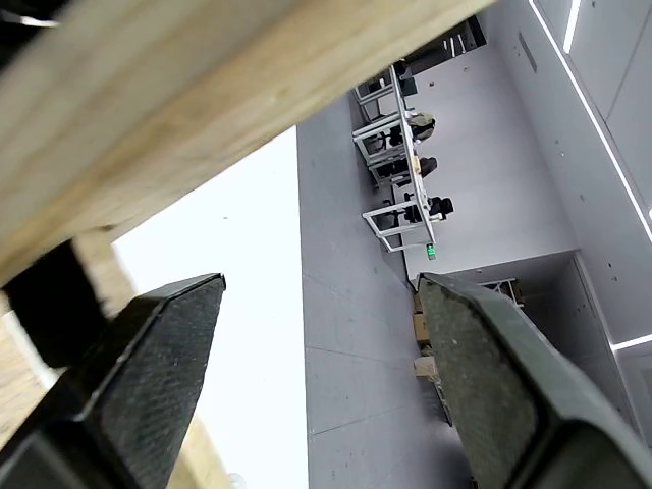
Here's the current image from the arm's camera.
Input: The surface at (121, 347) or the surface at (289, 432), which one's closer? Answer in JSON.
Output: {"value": "surface at (121, 347)"}
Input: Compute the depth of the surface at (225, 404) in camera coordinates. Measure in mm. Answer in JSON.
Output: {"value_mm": 251}
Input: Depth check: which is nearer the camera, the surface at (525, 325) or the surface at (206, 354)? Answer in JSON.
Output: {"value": "surface at (525, 325)"}
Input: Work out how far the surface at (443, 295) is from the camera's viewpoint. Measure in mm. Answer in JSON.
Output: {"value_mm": 81}
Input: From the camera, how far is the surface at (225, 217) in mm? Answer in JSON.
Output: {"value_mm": 297}
